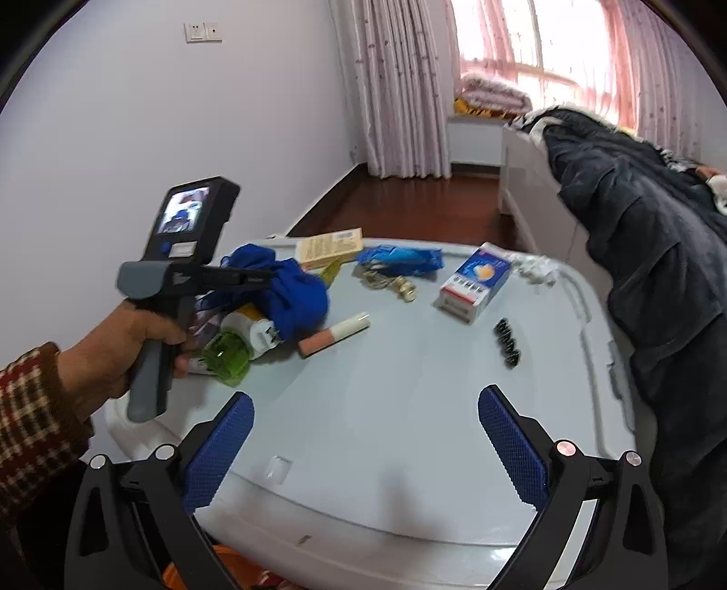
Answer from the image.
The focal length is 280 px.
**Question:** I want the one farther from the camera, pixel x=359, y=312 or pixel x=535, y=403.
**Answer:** In terms of distance to the camera, between pixel x=359, y=312 and pixel x=535, y=403 the larger belongs to pixel x=359, y=312.

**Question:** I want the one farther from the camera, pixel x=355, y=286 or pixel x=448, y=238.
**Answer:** In terms of distance to the camera, between pixel x=355, y=286 and pixel x=448, y=238 the larger belongs to pixel x=448, y=238.

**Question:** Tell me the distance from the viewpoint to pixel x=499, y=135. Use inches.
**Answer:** In camera coordinates, pixel x=499, y=135 has a depth of 56.9 inches.

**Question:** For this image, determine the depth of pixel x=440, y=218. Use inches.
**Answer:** Pixel x=440, y=218 is at a depth of 50.7 inches.

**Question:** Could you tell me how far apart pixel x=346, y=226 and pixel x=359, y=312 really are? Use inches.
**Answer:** The actual distance between pixel x=346, y=226 and pixel x=359, y=312 is close to 43.4 inches.

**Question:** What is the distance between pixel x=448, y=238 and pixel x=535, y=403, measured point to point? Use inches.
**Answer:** Measured in 3D, the distance from pixel x=448, y=238 to pixel x=535, y=403 is 40.9 inches.

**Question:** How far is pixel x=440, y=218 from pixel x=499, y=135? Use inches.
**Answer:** The 3D distance between pixel x=440, y=218 and pixel x=499, y=135 comes to 36.6 inches.

